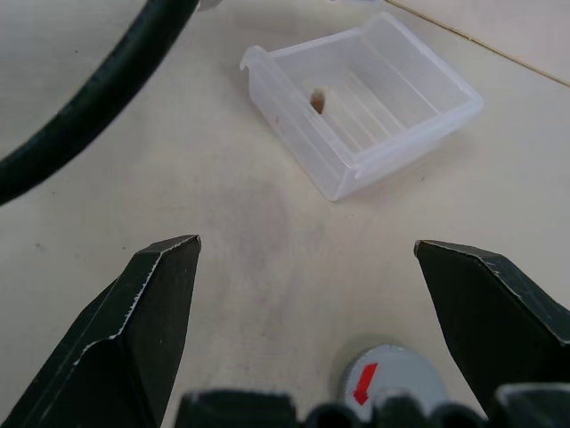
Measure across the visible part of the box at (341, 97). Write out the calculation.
Physical size ~ 10.5 cm
Edges: (283, 141), (418, 39)
Size in pixels = sqrt((418 - 283)**2 + (141 - 39)**2) = 169 px
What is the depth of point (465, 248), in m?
0.09
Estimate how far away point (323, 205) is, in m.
0.20
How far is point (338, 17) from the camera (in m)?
0.29
